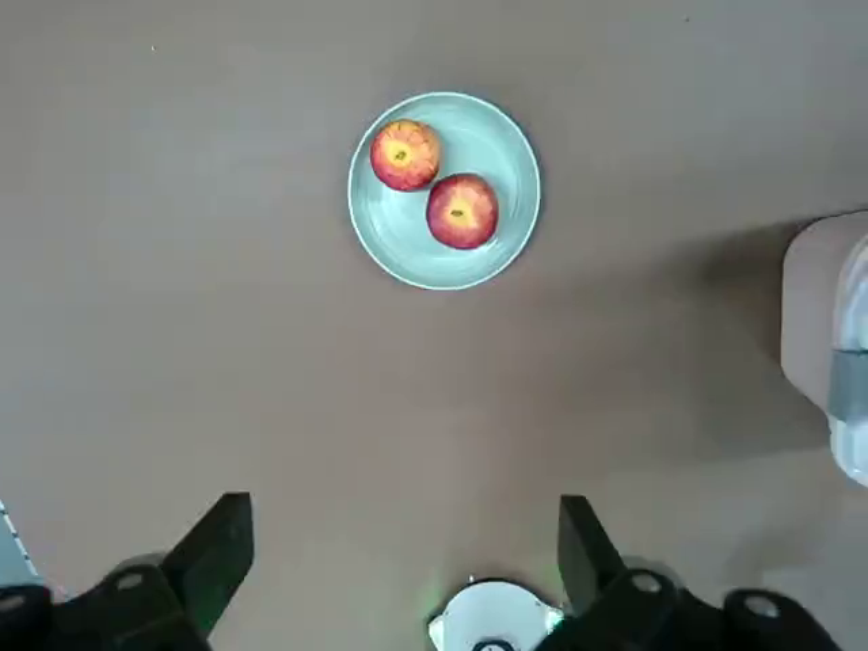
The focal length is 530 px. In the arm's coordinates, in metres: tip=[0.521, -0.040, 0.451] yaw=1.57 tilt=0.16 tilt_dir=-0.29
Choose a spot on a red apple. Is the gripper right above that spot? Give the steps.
Red apple: at (463, 202)
Going straight down, the gripper lands at: (454, 266)
Error right in the picture ≈ 0.010 m
Error up in the picture ≈ 0.071 m
Picture right, in the arm's axes = (cos(yaw), sin(yaw)) = (cos(1.57), sin(1.57)) = (0.001, 1.000)
Picture up, in the arm's axes = (-sin(yaw), cos(yaw)) = (-1.000, 0.001)
Move = error right × picture right + error up × picture up = 0.010 × (0.001, 1.000) + 0.071 × (-1.000, 0.001) = (-0.071, 0.010) m
New position = tip + move = (0.521, -0.040) + (-0.071, 0.010) = (0.450, -0.030) m
Length of the move = √((-0.071)² + 0.010²) = 0.072 m
Lined up (within 0.02 m)? 0.072 ≥ 0.02, so no
